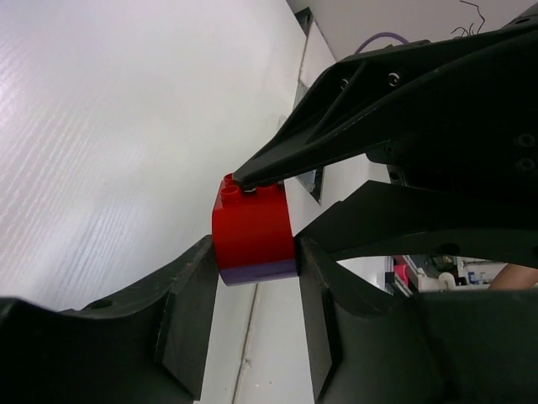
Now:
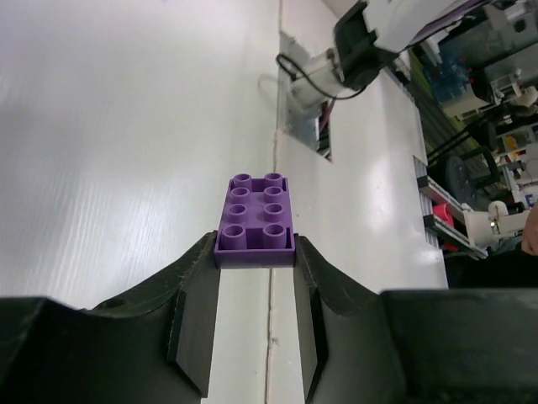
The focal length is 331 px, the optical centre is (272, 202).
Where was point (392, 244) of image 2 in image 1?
hidden
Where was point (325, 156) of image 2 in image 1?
[316, 199]
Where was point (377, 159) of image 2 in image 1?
hidden
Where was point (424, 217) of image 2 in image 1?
[386, 273]
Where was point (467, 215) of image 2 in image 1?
[421, 280]
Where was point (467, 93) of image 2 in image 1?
hidden
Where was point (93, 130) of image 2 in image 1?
[135, 129]
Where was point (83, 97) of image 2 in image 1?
[133, 98]
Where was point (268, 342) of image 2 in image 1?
[241, 362]
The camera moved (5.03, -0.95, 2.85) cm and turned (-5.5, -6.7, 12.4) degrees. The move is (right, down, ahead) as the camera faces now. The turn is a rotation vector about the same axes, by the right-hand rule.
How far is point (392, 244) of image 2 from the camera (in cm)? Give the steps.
Same point in image 1: hidden, so can't triangulate
Estimated depth ≈ 64.7 cm
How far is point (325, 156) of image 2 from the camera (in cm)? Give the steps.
Same point in image 1: (316, 199)
Lens distortion: small
With the camera's turn undone = (316, 199) rotated by (5.5, 6.7, -12.4) degrees = (351, 153)
Parallax in x = 351 - 325 = 26 px
Pixels from centre = 351 - 272 = 79 px
Depth = (focal length × move right - pixels from centre × move ahead) / parallax = (331 × 5.03 - 79 × 2.85) / 26 = (1664.93 - 225.15) / 26 = 1439.78 / 26 = 55.4 cm
